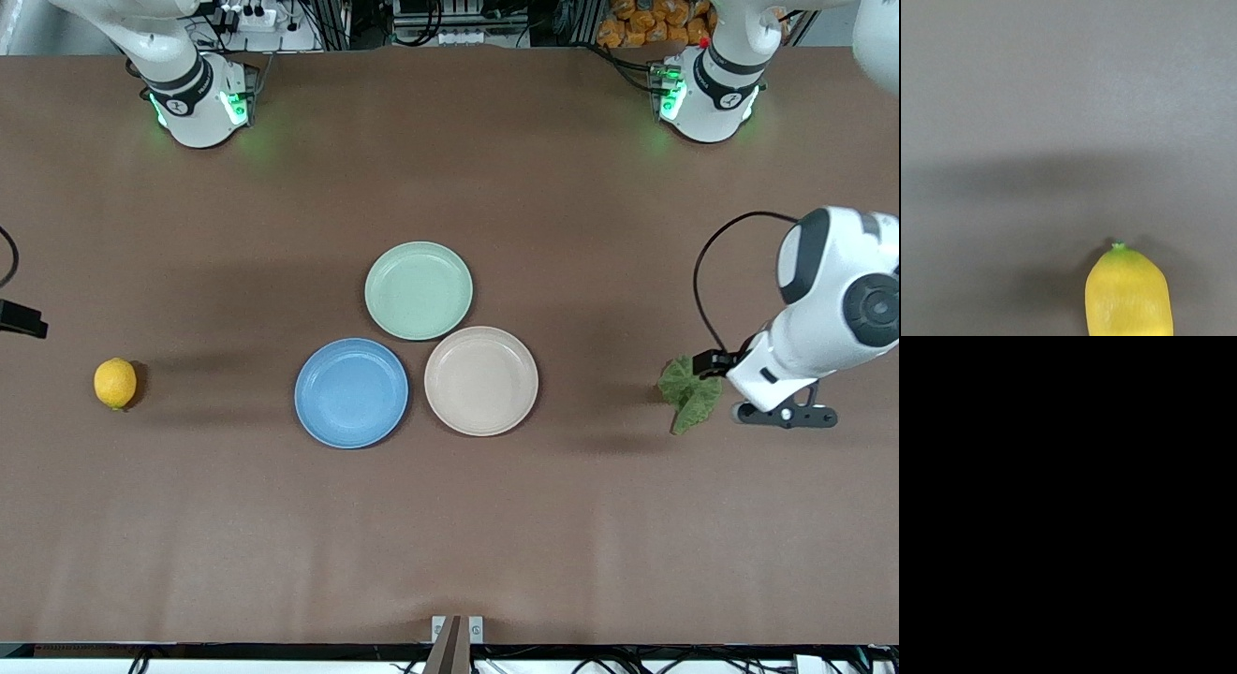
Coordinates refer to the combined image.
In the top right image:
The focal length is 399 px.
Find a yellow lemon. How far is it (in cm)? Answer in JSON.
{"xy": [1129, 312], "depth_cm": 25.9}
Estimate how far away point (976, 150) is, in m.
0.294
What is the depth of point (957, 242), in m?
0.308
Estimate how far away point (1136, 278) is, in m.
0.265
